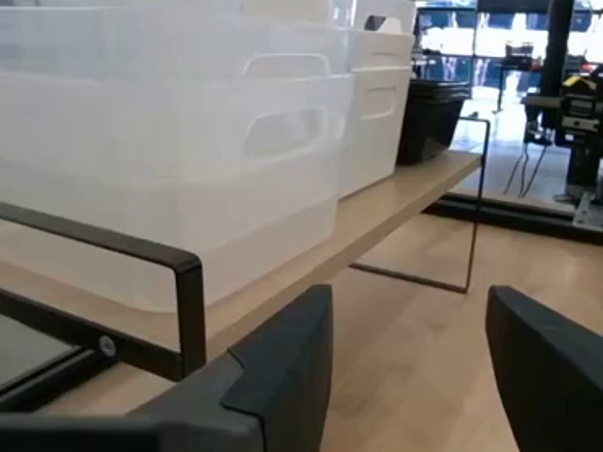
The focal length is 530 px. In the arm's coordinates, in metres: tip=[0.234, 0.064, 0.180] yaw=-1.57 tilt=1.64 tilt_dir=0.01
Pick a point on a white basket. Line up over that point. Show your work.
White basket: at (381, 83)
Going straight down, the gripper lands: below the image
Offset right in the image ≈ -0.002 m
Offset up in the image ≈ 0.243 m
Image right, in the arm's axes = (cos(yaw), sin(yaw)) = (cos(-1.57), sin(-1.57)) = (0.001, -1.000)
Image up, in the arm's axes = (-sin(yaw), cos(yaw)) = (1.000, 0.001)
Move = offset right * image right + offset up * image up = -0.002 * (0.001, -1.000) + 0.243 * (1.000, 0.001) = (0.243, 0.002) m
Target = tip + move = (0.234, 0.064) + (0.243, 0.002) = (0.477, 0.066) m
Length of the move = sqrt(0.243^2 + 0.002^2) = 0.243 m
Lined up to begin with (within 0.02 m)? 0.243 >= 0.02, so no
